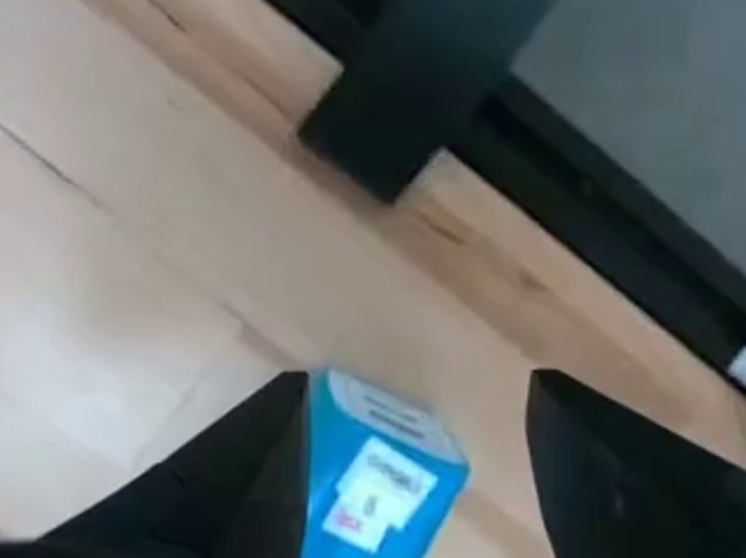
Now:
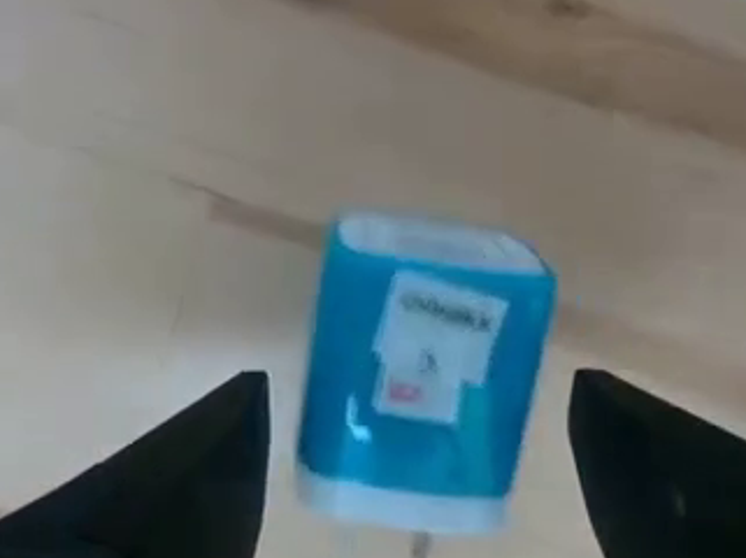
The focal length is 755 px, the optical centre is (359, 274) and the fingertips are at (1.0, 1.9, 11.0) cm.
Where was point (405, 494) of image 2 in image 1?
out of view
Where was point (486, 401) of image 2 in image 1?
[399, 543]
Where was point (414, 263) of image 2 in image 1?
[382, 434]
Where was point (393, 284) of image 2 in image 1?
[366, 445]
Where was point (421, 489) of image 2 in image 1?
out of view
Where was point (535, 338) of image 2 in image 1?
[444, 508]
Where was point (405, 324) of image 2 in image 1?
[364, 474]
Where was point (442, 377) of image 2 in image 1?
[377, 519]
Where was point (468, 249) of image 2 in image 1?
[414, 430]
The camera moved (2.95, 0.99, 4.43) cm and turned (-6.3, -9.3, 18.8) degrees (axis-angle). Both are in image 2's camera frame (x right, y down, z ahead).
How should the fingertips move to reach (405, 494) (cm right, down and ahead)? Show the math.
Same point in image 1: out of view, so can't triangulate
Estimated depth ≈ 10.4 cm
Right of the camera = (x − centre x) × depth ÷ focal length = (405 − 359) × 10.4 ÷ 755 = 0.6 cm
Down from the camera = (y − centre y) × depth ÷ focal length = (494 − 274) × 10.4 ÷ 755 = 3.0 cm
From the fingertips = (right, down, depth) − fingertips = (0.6, 3.0, 10.4) − (1.0, 1.9, 11.0) = (-0.4, 1.1, -0.6) cm
Between the fingers? yes
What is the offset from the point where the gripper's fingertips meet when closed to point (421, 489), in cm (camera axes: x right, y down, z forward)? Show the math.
Same point in image 1: out of view, so can't triangulate
Estimated depth ≈ 10.4 cm
Right of the camera = (x − centre x) × depth ÷ focal length = (421 − 359) × 10.4 ÷ 755 = 0.9 cm
Down from the camera = (y − centre y) × depth ÷ focal length = (489 − 274) × 10.4 ÷ 755 = 3.0 cm
From the fingertips = (right, down, depth) − fingertips = (0.9, 3.0, 10.4) − (1.0, 1.9, 11.0) = (-0.1, 1.1, -0.6) cm
Between the fingers? yes
